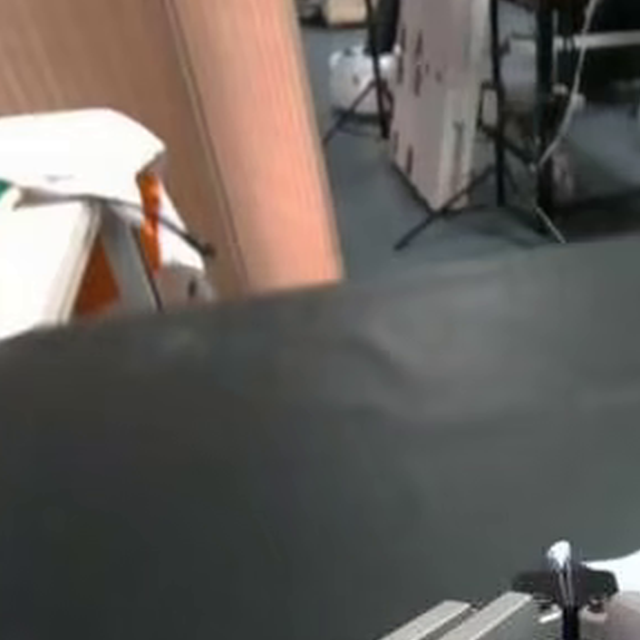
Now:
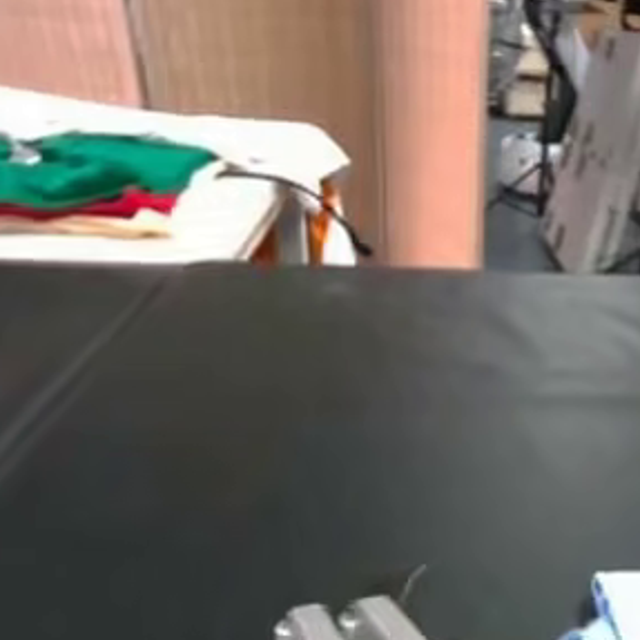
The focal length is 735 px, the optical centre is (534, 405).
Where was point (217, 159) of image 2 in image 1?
[9, 187]
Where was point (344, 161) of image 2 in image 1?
[158, 147]
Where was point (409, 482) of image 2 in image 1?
[305, 564]
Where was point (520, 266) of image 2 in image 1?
[375, 204]
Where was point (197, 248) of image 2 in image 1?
[12, 313]
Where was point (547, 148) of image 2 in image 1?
[378, 61]
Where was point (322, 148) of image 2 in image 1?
[129, 137]
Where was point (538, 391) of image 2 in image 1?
[414, 423]
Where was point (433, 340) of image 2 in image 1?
[298, 382]
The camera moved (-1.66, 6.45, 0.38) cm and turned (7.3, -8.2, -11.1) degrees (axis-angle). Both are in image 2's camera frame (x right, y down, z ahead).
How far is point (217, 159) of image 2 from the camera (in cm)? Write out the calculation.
Same point in image 1: (9, 187)
Lens distortion: too large to triangulate
Depth: about 76.4 cm
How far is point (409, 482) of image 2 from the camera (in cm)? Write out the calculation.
Same point in image 1: (305, 564)
Lens distortion: small
Without the rotation = (305, 564) rotated by (-7.3, 8.2, 11.1) degrees = (375, 619)
Shift in y = 619 - 482 = 137 px
Pixels from centre = 619 - 405 = 214 px
Depth = (focal length * move down - pixels from centre * move ahead) / shift = (735 * 6.45 - 214 * 0.38) / 137 = (4740.75 - 81.32) / 137 = 4659.43 / 137 = 34.0 cm
